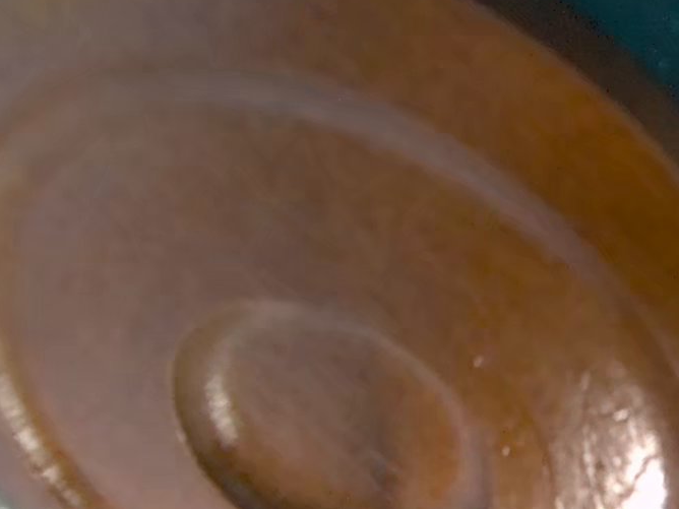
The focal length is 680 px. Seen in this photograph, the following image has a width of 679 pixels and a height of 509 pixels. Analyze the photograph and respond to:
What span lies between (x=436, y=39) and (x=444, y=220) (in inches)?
0.59

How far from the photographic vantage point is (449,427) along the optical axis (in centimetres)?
7.6

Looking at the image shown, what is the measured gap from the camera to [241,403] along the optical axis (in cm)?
9.1

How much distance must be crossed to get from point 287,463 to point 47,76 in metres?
0.05

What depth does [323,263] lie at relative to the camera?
7.2 cm

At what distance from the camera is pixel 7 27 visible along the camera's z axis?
7.5cm

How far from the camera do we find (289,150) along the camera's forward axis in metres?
0.07

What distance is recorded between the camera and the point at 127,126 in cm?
7.4

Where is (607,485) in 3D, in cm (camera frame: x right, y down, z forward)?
(2.7, 2.3, 6.7)

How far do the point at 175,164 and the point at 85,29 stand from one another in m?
0.01

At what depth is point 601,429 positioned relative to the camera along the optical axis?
2.52 inches

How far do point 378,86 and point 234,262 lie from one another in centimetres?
2.6

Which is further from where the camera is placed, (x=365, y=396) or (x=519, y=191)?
(x=365, y=396)

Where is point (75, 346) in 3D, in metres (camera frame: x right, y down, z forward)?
(-0.029, 0.010, 0.096)

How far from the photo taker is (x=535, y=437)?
6.9 centimetres

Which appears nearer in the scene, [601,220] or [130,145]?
[601,220]

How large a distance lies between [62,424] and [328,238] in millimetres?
54

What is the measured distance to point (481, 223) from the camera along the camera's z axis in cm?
6.0

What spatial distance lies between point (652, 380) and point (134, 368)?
62 mm

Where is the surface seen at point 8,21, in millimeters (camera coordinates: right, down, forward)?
(-27, -19, 75)

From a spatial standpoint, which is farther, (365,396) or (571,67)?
(365,396)
